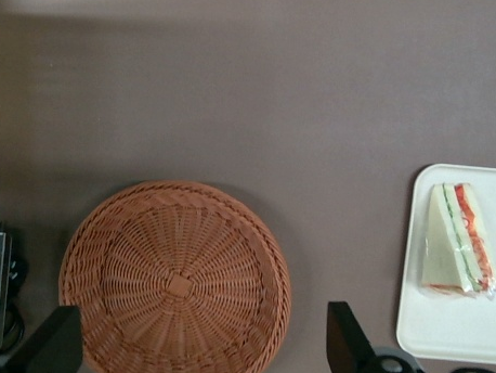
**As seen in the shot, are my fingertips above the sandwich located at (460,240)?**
no

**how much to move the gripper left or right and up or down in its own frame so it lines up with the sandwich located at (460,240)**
right: 25.3cm, then down: 9.5cm

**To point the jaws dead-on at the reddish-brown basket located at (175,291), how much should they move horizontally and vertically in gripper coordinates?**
left: 10.6cm, then down: 18.4cm

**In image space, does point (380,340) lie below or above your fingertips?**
below

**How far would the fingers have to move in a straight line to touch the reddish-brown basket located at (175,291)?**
43.7cm

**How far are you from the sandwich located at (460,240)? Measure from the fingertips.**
42.9cm

